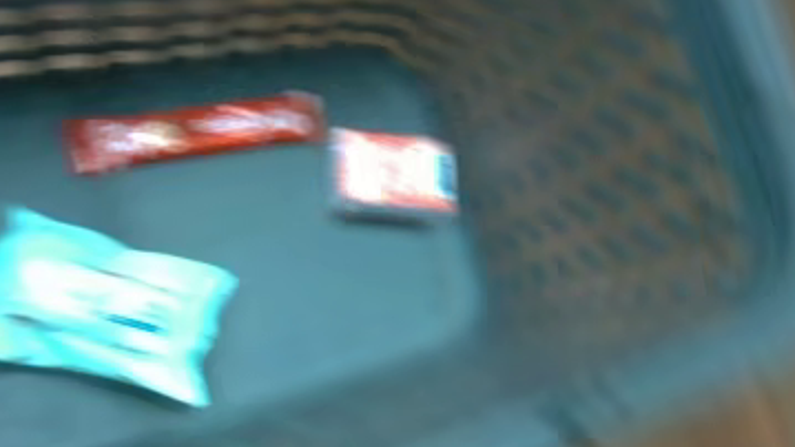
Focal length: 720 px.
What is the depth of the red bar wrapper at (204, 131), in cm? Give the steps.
Physical size ≈ 16.1 cm
Opposite edges: (70, 149), (322, 117)
Size in pixels = √((322 − 70)² + (149 − 117)²) = 254 px
Depth = focal length × physical size ÷ size in pixels = 720 × 16.1 ÷ 254 = 45.6 cm
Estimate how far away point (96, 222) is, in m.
0.425
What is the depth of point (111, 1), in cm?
39.6
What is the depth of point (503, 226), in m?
0.485
